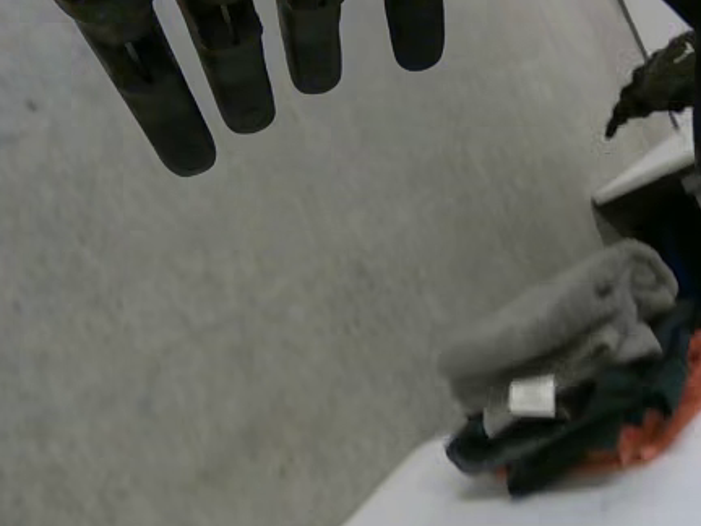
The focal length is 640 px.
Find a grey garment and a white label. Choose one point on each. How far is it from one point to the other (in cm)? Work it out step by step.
Grey garment: at (581, 320), depth ≈ 55.2 cm
White label: at (534, 396), depth ≈ 58.9 cm
Gap across the image ≈ 7.9 cm
Depth gap = 58.9 − 55.2 = 3.7 cm
Straight-line distance = √(gap across the image² + depth gap²) = √(7.9² + 3.7²) = 8.7 cm
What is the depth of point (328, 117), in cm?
102.3
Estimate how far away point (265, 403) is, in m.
0.785
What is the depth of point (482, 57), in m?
1.489
